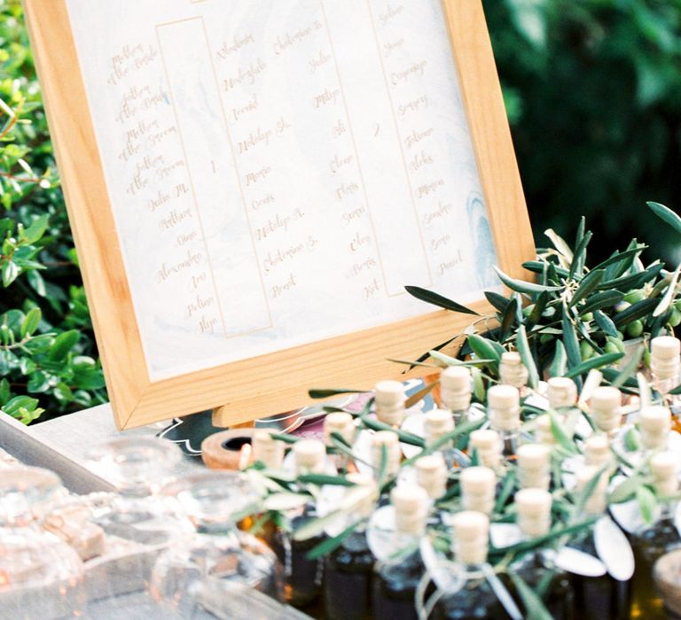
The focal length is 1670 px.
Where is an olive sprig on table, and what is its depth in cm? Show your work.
Position in the image: (569, 312)
Edge pixels: (418, 360), (678, 282)
Size in pixels = sqrt((678 - 418)^2 + (360 - 282)^2) = 271 px
Physical size ≈ 22.6 cm
Depth = focal length * physical size / size in pixels = 1670 * 22.6 / 271 = 139.3 cm
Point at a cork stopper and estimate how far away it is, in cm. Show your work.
Position in the image: (471, 537)
Edge pixels: (471, 510), (471, 563)
Size in pixels = 563 - 510 = 53 px
Physical size ≈ 3.0 cm
Depth = focal length * physical size / size in pixels = 1670 * 3.0 / 53 = 94.5 cm
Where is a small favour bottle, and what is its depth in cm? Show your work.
Position in the image: (299, 549)
Edge pixels: (297, 606), (308, 439)
Size in pixels = sqrt((308 - 297)^2 + (606 - 439)^2) = 167 px
Physical size ≈ 10.8 cm
Depth = focal length * physical size / size in pixels = 1670 * 10.8 / 167 = 108.0 cm
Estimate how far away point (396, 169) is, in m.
1.439
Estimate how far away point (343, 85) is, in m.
1.422
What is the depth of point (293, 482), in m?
1.067
